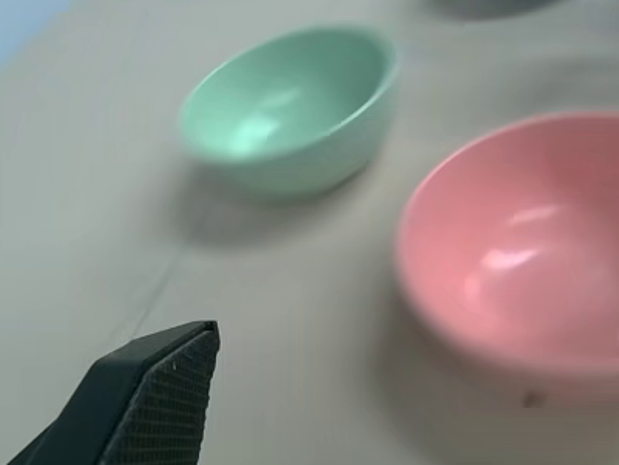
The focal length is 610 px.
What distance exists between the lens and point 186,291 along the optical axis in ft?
1.11

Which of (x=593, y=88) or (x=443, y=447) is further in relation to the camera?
(x=593, y=88)

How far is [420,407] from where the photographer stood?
0.24m

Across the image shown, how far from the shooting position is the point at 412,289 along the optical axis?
23.2 cm

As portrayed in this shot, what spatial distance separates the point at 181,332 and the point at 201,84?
31.7cm

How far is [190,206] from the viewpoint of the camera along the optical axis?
0.40 m

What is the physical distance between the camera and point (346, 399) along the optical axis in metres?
0.26

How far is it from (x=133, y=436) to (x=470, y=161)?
9.01 inches

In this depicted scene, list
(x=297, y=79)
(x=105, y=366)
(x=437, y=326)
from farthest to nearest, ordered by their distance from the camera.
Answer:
(x=297, y=79)
(x=437, y=326)
(x=105, y=366)

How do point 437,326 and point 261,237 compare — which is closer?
point 437,326

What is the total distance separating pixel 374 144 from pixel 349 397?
6.00 inches

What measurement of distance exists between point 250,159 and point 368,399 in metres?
0.14

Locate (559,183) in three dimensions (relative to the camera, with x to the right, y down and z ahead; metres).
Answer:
(0.115, -0.023, 0.274)

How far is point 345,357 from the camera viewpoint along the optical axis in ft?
0.89

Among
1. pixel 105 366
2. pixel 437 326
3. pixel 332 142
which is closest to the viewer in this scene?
pixel 105 366

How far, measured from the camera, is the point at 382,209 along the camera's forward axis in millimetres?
331

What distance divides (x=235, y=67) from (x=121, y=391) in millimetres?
352

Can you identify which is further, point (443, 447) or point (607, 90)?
point (607, 90)

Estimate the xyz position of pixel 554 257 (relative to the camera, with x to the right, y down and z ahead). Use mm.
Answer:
(111, 11, 267)

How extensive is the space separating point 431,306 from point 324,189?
0.14 metres

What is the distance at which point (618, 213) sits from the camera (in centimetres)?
25.8

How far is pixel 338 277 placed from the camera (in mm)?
307

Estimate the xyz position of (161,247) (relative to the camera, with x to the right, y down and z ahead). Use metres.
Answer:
(-0.088, 0.010, 0.376)
